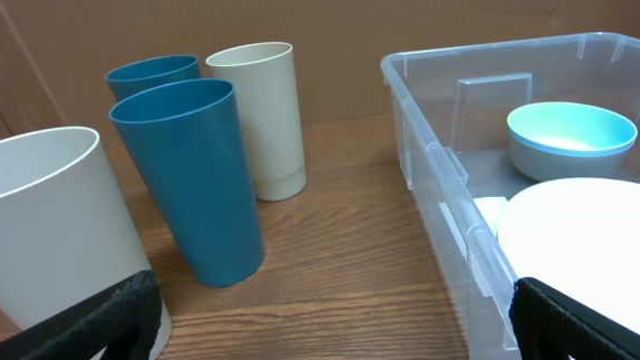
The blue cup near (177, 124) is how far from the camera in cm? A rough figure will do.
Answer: roughly 23 centimetres
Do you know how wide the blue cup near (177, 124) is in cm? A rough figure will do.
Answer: roughly 7 centimetres
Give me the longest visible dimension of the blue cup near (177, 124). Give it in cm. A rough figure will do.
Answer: roughly 18 centimetres
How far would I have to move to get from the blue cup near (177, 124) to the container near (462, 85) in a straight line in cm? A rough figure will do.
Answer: roughly 33 centimetres
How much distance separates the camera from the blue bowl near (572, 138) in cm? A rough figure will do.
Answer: roughly 42 centimetres
